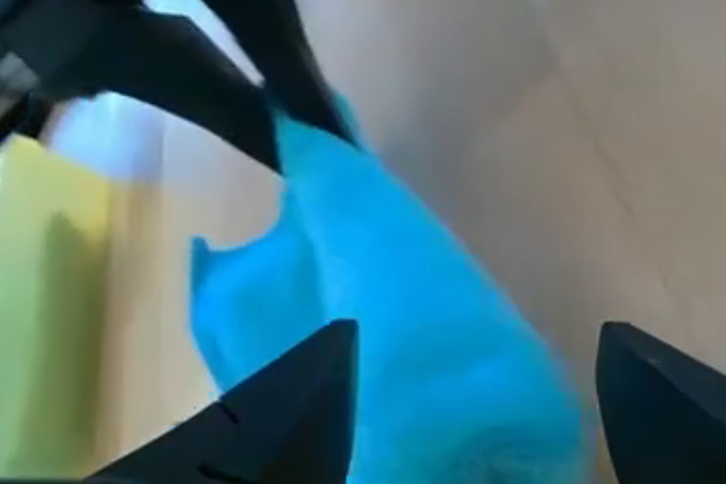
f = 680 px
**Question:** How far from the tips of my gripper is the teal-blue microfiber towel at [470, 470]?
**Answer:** That's about 29 mm.

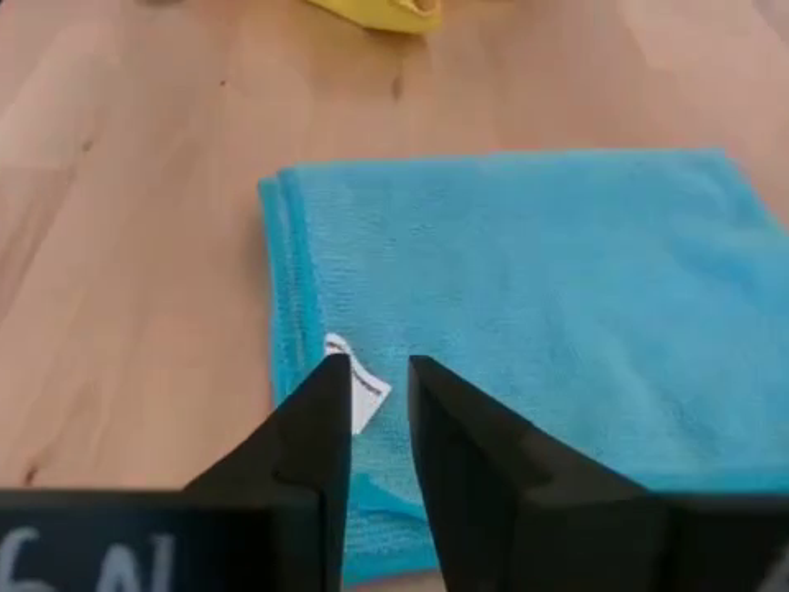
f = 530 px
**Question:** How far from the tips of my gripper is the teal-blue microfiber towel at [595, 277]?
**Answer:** That's about 132 mm.

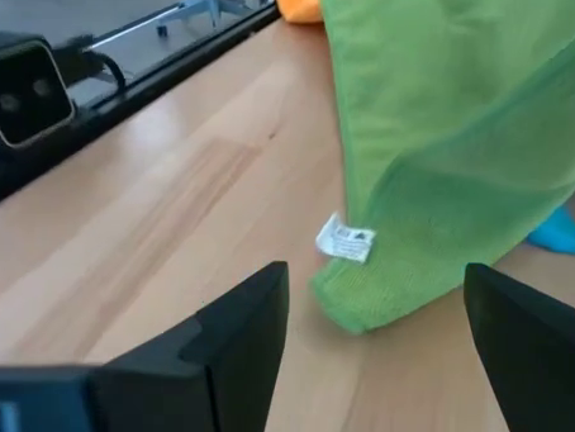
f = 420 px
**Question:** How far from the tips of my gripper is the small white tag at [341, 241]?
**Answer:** That's about 80 mm.

